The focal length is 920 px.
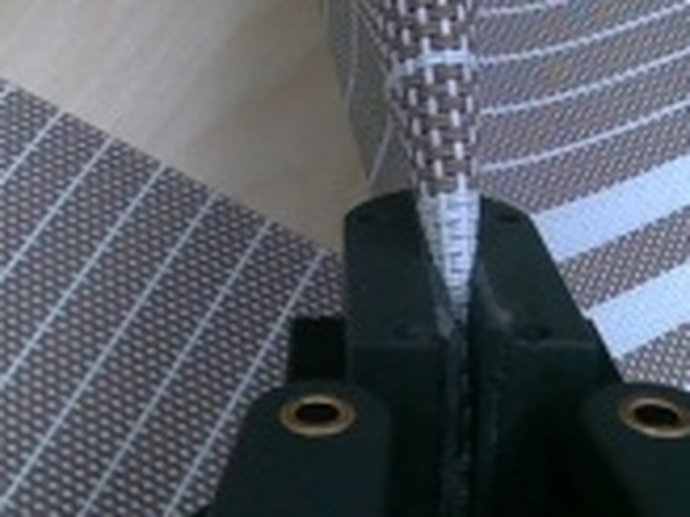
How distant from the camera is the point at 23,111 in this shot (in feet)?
0.643

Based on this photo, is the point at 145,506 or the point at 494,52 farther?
the point at 494,52

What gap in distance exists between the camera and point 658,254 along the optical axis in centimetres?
20.2

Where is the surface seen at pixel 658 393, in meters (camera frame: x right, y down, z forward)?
(0.026, 0.011, 0.076)

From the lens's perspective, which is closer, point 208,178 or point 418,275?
point 418,275

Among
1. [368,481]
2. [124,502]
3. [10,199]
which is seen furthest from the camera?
[10,199]

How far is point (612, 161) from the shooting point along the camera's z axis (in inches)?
8.34

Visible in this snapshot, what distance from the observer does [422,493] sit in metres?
0.083

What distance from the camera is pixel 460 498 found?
0.089 m

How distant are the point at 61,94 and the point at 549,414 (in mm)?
153

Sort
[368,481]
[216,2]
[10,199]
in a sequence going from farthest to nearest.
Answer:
[216,2] → [10,199] → [368,481]

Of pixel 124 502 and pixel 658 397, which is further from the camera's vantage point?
pixel 124 502

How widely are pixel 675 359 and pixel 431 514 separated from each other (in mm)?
124

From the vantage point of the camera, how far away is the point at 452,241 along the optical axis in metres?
0.095

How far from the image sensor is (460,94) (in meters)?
0.095

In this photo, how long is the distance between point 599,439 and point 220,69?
157 mm

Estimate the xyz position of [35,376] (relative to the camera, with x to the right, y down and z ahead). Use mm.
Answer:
(-57, 22, 171)

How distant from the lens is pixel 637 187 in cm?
21.0

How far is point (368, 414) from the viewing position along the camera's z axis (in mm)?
73

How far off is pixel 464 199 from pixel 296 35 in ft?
0.431

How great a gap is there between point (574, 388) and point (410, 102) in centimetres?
3.4

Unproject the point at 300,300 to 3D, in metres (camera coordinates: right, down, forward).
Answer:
(-0.009, 0.008, 0.185)

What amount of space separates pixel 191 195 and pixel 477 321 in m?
0.115
